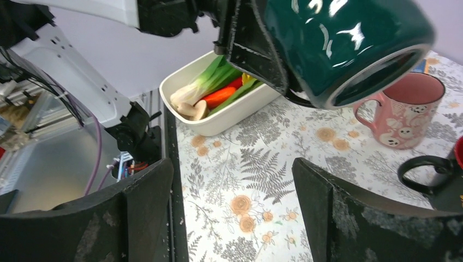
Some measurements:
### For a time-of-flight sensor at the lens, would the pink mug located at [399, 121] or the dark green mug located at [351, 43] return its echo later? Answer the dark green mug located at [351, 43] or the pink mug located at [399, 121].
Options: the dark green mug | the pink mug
the pink mug

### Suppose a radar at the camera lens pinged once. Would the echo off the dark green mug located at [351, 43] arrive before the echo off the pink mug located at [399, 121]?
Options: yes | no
yes

